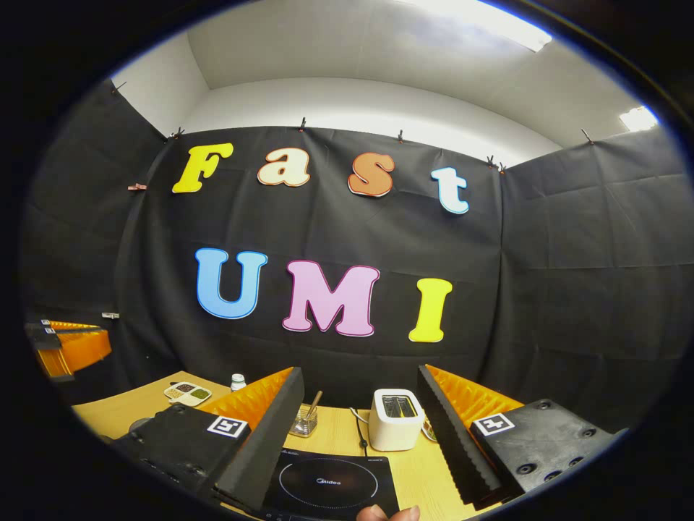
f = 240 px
> Next, the distance between the spot at pixel 452,226 and the spot at pixel 528,307. Use meters. Tell me briefly.
0.599 m
> I want to know how far the spot at pixel 542,229 is from the camera. Use meters. Tell me briefly.
The camera is 0.855 m from the spot at pixel 542,229.
> I need to know if the spot at pixel 303,349 is closer than 1.6 m to the camera.
yes
> Judging from the image, how far is the spot at pixel 303,349 from the spot at pixel 464,146, in meters? Tell me briefly.
It's about 1.663 m.
> How far is it from the spot at pixel 285,288 over to the spot at pixel 542,229, in meters? Tell me briefly.
About 1.288 m, straight-line.
> How much distance separates the camera from the spot at pixel 285,288, in meters? Tell me briefly.
Somewhere near 0.942 m.
